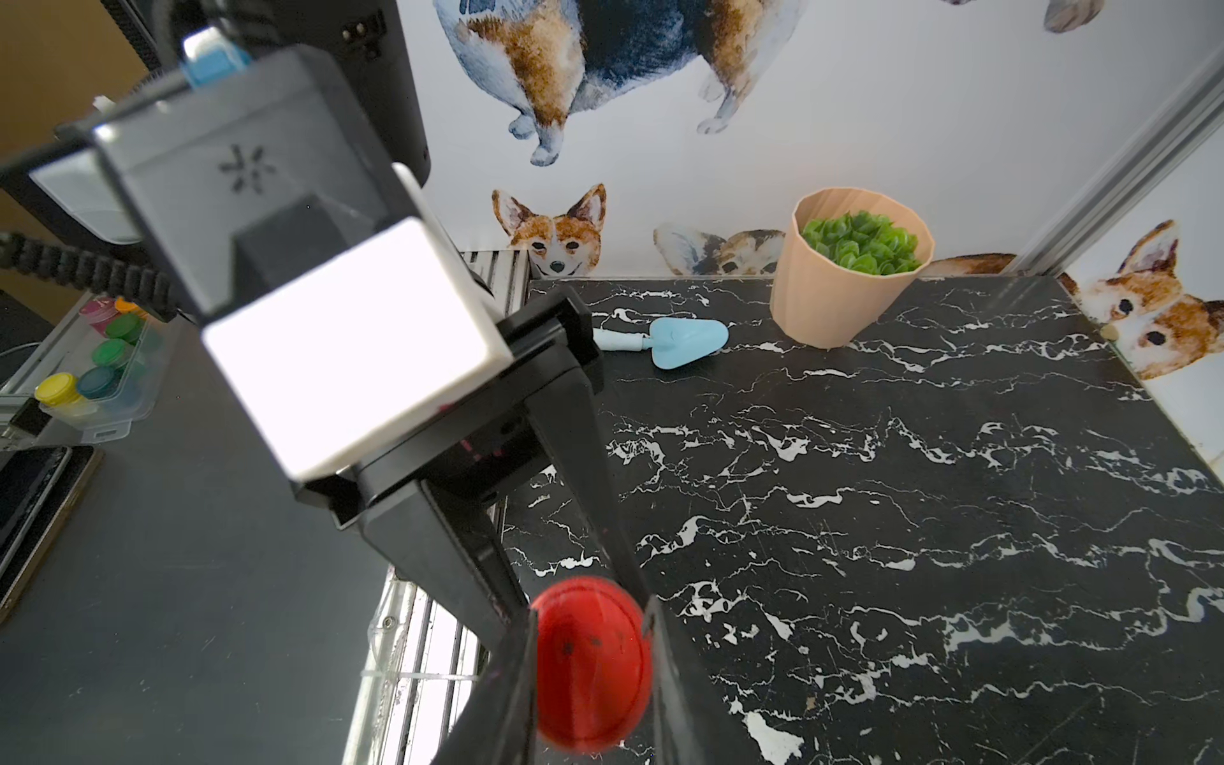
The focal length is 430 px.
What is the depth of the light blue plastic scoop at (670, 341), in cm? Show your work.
True size ~ 12.1 cm
Endpoints: (623, 350), (728, 332)
Apparent size = sqrt((728 - 623)**2 + (350 - 332)**2) = 107 px
Depth = focal length * true size / apparent size = 430 * 12.1 / 107 = 48.6 cm
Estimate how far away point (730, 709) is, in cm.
6.7
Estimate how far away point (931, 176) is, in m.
0.51
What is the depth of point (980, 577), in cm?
37.0
